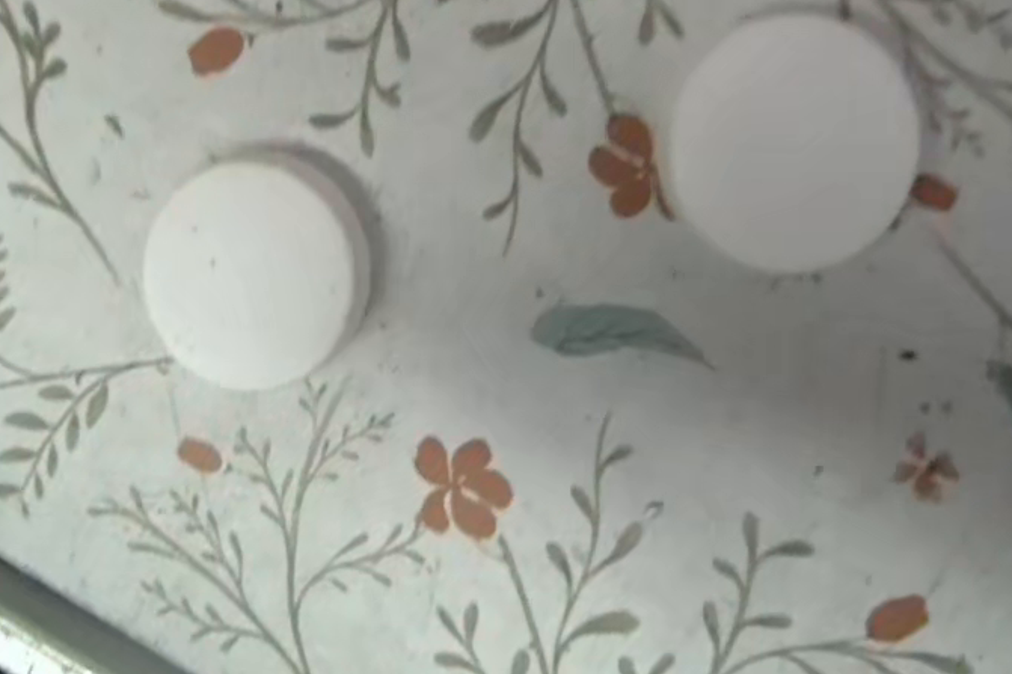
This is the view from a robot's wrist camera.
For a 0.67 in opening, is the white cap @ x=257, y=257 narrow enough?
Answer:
No.
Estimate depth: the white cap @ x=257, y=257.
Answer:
About 17.6 cm.
